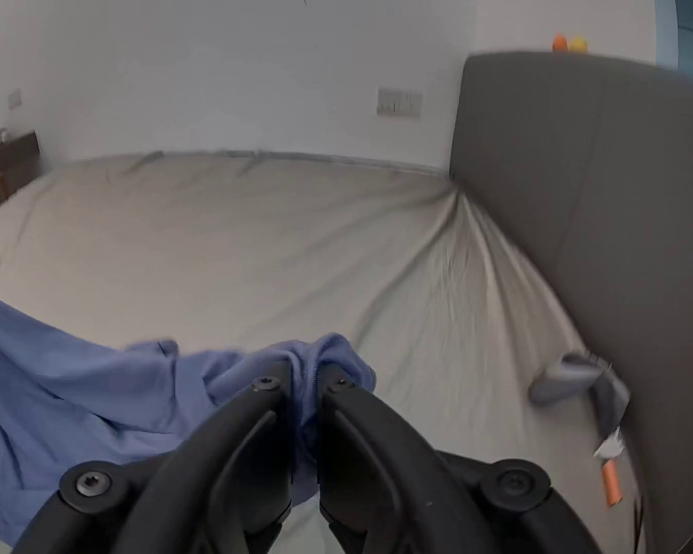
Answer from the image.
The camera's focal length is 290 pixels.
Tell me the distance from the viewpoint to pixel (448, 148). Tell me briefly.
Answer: Close to 109.3 cm.
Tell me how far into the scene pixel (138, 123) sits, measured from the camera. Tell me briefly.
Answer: Pixel (138, 123) sits about 92.4 cm away.
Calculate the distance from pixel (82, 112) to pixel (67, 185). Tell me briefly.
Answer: Approximately 47.0 cm.
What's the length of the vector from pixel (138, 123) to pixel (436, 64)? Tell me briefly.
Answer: About 129.4 cm, straight-line.
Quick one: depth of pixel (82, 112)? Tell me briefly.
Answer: The camera is 82.6 cm from pixel (82, 112).
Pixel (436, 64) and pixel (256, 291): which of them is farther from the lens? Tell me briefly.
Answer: Pixel (436, 64) lies farther out.
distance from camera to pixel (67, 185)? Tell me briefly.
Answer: Looks like 73.9 cm.
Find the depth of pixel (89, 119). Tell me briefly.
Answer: Looks like 85.8 cm.
